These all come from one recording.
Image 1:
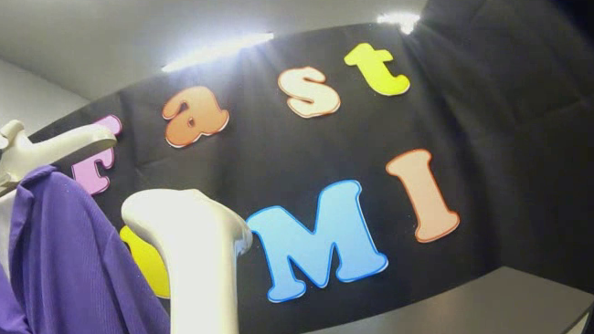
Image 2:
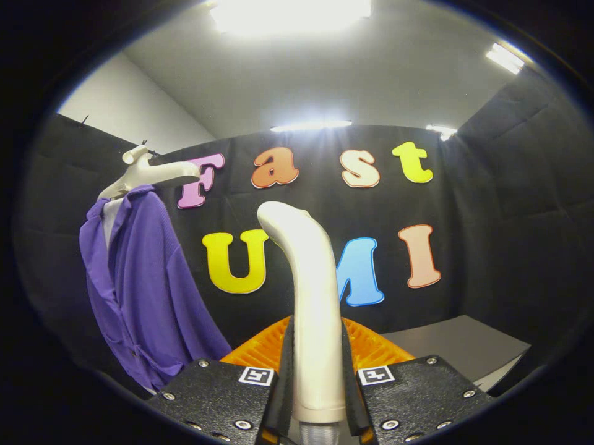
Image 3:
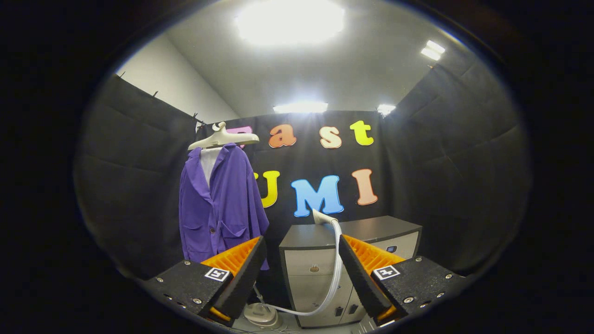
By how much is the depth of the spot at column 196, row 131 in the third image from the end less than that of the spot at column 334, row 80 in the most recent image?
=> 1239 mm.
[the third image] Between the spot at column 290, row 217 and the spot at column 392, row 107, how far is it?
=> Approx. 3404 mm.
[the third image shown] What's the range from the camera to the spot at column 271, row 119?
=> Approx. 1242 mm.
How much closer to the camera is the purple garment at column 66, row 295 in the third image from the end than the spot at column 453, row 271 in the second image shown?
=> 403 mm.
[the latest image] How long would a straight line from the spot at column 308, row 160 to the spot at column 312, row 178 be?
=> Approx. 164 mm.
